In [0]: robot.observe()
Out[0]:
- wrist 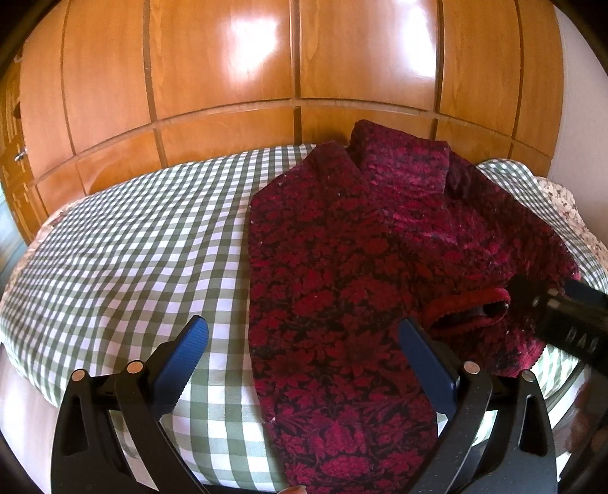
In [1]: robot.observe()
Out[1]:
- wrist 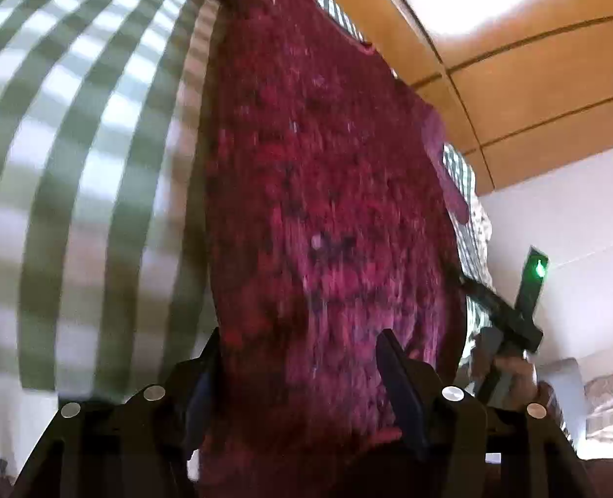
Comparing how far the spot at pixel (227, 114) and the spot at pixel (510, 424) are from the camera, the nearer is the spot at pixel (510, 424).
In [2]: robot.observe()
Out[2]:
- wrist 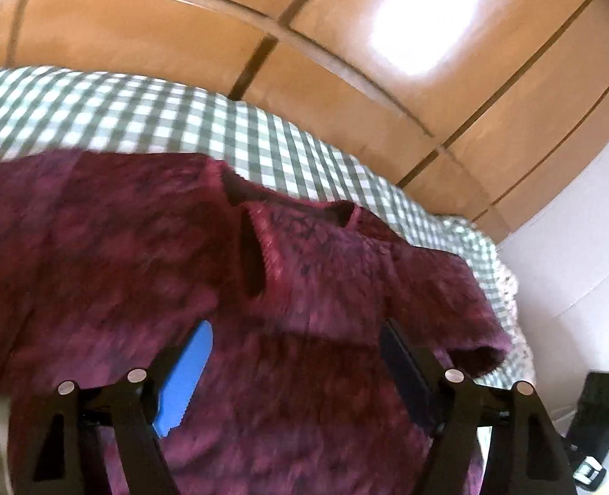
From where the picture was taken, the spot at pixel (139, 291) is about 4.6 inches away.
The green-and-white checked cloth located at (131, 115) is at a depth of 7.3 inches.
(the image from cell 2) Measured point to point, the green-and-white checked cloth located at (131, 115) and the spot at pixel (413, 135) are 16.3 inches apart.
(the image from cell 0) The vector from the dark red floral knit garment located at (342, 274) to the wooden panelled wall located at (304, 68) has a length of 19.0 inches.
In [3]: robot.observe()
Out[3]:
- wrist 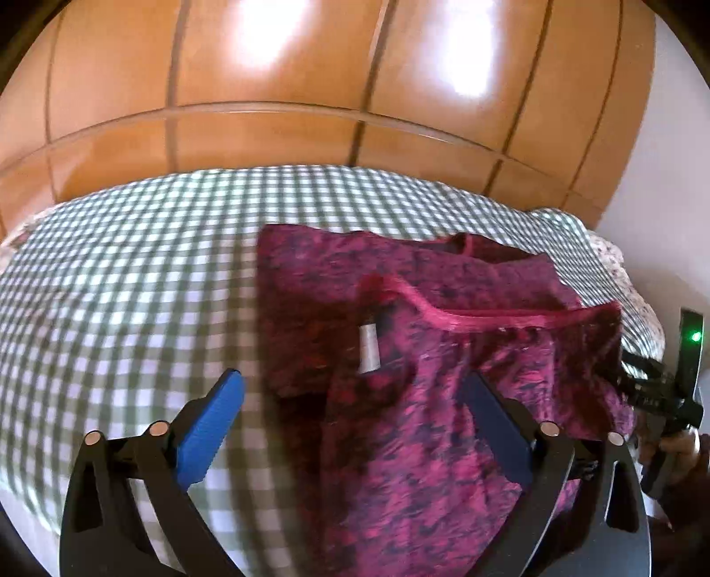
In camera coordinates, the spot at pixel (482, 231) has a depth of 17.7 inches.
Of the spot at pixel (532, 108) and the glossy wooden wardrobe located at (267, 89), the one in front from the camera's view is the glossy wooden wardrobe located at (267, 89).
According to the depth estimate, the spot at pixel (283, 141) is 17.4 inches from the camera.
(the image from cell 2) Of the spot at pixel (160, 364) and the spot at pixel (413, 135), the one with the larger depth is the spot at pixel (413, 135).
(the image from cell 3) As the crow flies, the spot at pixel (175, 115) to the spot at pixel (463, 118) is 22.6 inches.
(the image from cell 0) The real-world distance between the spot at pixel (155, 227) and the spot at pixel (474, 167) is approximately 20.7 inches.
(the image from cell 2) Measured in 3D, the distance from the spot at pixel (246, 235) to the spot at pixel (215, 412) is 4.5 inches.
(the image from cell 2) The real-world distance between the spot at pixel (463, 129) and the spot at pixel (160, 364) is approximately 21.3 inches.
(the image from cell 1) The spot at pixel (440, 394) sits 2.9 inches from the camera.
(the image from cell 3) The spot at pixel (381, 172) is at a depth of 20.2 inches.
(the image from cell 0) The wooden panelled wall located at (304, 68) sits 15.9 inches from the camera.
